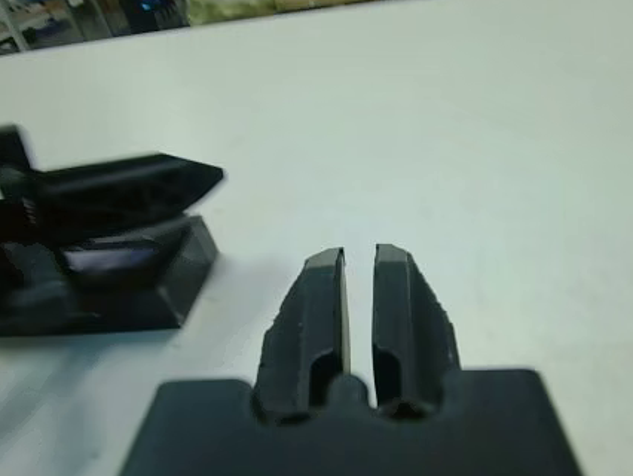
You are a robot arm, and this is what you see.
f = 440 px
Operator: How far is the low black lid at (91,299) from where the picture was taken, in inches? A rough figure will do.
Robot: The depth is 7 inches.
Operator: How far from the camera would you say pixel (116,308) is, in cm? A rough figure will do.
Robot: It's about 19 centimetres away.
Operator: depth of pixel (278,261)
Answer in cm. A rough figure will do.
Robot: Close to 20 centimetres.
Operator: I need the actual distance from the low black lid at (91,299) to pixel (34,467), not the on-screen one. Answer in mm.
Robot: I get 64 millimetres.
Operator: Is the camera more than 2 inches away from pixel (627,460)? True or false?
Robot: True.
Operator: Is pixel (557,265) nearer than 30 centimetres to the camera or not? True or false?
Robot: True.
